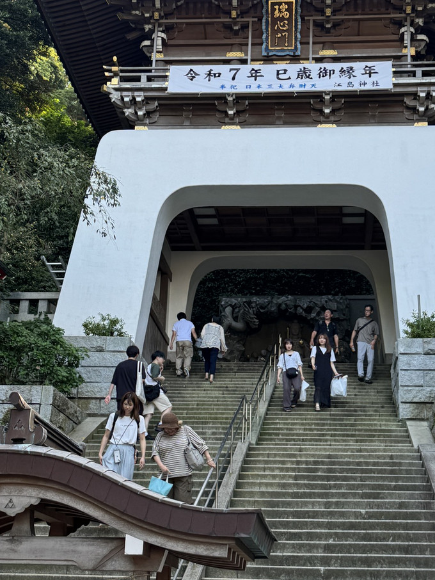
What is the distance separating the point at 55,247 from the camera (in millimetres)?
20849

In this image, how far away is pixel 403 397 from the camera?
12.5 metres

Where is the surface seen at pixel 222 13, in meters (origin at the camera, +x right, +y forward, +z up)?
(0.10, 17.07, 5.84)

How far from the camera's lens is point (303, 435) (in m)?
11.7

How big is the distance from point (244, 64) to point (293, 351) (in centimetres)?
664

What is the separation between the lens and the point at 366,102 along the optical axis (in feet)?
52.8

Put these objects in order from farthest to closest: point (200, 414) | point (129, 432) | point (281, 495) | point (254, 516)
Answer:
point (200, 414), point (281, 495), point (129, 432), point (254, 516)

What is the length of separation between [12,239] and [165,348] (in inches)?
285

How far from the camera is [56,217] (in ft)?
46.1

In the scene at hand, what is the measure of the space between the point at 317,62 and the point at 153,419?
8419mm

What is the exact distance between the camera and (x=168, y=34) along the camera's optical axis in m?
17.2

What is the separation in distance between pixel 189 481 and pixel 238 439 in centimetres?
359

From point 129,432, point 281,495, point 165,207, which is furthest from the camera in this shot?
point 165,207

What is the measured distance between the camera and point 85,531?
8.81 meters

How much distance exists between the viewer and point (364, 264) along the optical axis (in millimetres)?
20844

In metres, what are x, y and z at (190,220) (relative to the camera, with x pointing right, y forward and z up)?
(-0.64, 19.71, 1.69)

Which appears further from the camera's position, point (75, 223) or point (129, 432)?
point (75, 223)

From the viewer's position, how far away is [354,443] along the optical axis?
36.9ft

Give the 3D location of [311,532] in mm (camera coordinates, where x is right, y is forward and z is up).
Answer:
(1016, 8636, -2612)

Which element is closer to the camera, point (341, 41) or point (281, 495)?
point (281, 495)

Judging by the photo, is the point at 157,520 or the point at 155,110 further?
the point at 155,110

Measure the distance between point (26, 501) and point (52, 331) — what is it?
804 cm

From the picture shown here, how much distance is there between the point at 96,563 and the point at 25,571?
3.69m
